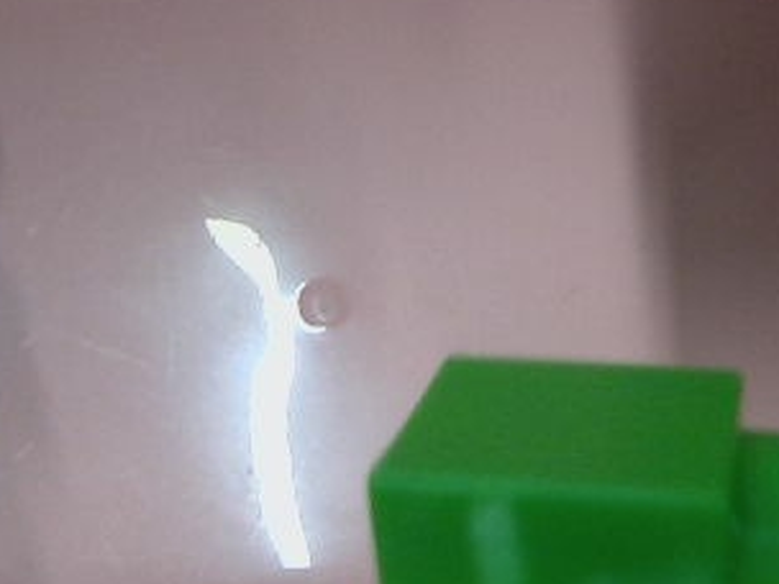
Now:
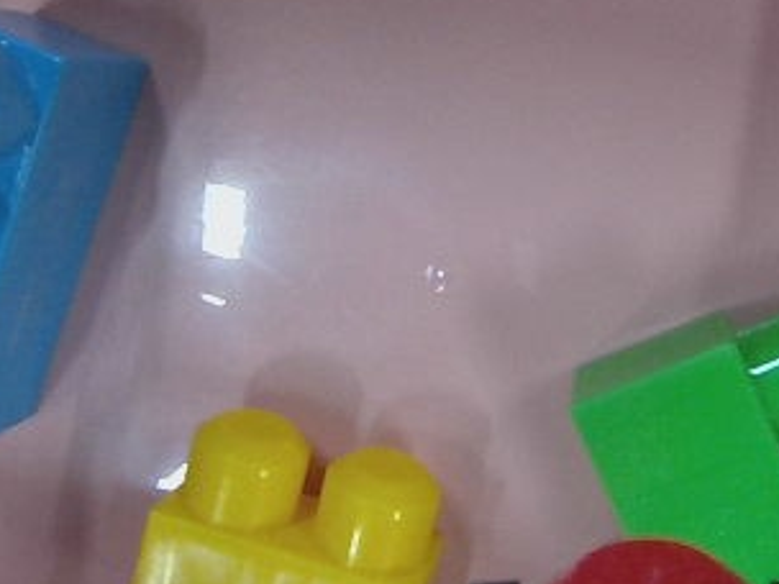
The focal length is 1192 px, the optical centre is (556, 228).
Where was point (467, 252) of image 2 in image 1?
[347, 270]
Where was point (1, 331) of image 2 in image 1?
out of view
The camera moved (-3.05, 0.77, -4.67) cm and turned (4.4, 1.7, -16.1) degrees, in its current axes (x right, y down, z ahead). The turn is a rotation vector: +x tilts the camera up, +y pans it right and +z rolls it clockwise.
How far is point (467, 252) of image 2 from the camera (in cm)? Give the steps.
Match in image 1: (347, 270)
Lens distortion: small
Corrected for the turn = (347, 270) rotated by (-4.4, -1.7, 16.1) degrees = (294, 296)
Shift in x = 294 - 467 = -173 px
Pixels from centre = 294 - 556 = -262 px
Depth = (focal length × move right - pixels from centre × move ahead) / shift = (1192 × (-3.05) - (-262) × (-4.67)) / (-173) = (-3635.6 - 1223.54) / (-173) = -4859.14 / (-173) = 28.1 cm
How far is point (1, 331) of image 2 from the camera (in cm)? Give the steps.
Match in image 1: out of view, so can't triangulate
Depth by eye ≈ 26.2 cm
